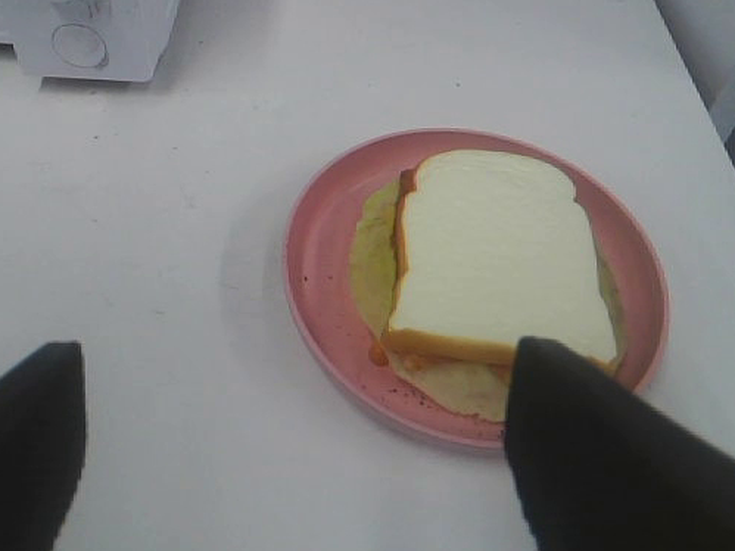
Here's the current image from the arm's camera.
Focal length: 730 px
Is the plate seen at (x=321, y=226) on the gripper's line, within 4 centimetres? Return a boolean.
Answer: false
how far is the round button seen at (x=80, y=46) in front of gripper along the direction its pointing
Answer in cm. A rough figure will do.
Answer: Estimated 41 centimetres.
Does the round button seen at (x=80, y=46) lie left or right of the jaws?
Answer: Left, that's it.
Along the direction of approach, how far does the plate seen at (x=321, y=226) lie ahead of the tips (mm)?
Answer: That'd be 307 millimetres.
